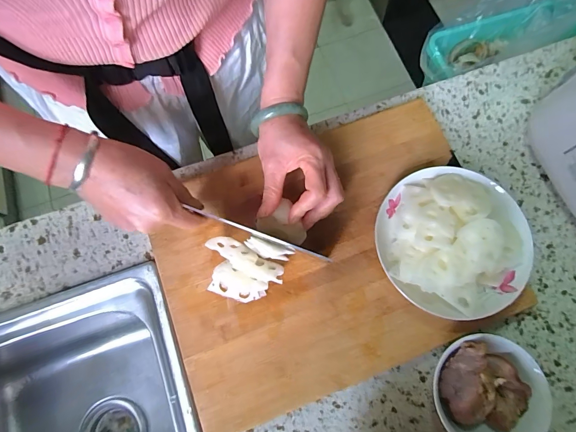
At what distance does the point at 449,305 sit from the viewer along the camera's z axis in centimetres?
35.6

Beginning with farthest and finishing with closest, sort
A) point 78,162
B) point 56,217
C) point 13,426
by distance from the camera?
point 13,426
point 56,217
point 78,162

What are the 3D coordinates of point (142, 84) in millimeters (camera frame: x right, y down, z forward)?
(-153, -138, 365)

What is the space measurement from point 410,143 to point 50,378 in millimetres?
714

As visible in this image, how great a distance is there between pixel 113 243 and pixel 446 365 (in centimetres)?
42.0

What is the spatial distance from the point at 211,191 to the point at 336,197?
0.17 m

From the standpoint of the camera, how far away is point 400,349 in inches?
14.88

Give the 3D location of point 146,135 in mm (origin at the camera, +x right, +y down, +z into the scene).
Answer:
(-174, -100, 428)

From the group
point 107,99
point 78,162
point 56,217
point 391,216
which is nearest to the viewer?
point 78,162

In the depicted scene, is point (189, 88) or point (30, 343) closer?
point (189, 88)

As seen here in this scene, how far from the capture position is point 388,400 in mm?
384

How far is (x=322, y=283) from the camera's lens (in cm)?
40.1

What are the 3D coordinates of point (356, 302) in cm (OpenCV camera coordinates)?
(8.0, 10.0, 39.3)

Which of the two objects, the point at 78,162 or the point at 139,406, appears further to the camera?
the point at 139,406

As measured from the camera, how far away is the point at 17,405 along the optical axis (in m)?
0.58

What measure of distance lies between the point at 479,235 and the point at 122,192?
351 millimetres

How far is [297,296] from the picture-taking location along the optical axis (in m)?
0.40

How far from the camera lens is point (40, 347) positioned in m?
0.60

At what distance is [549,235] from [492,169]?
0.11m

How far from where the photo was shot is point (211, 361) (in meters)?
0.38

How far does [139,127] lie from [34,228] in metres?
0.20

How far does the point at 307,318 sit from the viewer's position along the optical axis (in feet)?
1.28

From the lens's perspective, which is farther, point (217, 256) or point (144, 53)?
point (217, 256)
